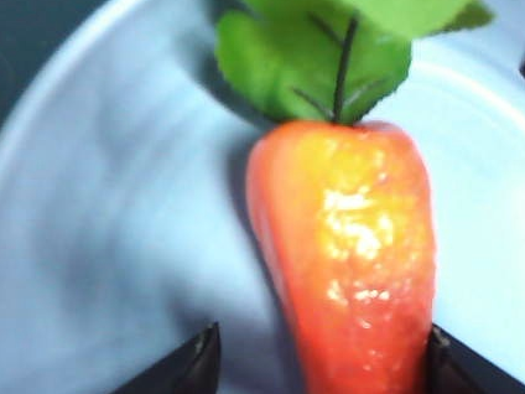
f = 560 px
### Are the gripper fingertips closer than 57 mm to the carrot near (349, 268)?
yes

